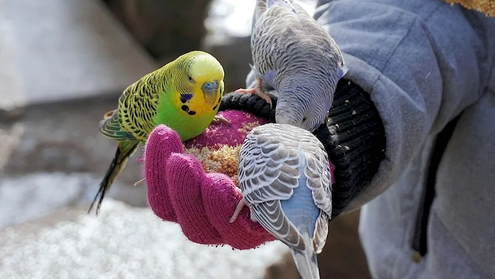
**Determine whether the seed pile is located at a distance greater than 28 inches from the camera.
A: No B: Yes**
A

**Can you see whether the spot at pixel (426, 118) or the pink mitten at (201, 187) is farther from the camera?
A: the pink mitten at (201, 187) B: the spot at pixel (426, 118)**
B

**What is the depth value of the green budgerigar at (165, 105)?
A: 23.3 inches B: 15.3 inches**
A

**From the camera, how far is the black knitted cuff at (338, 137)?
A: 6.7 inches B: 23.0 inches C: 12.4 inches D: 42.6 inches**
B

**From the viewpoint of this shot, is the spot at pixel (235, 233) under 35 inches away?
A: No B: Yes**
B

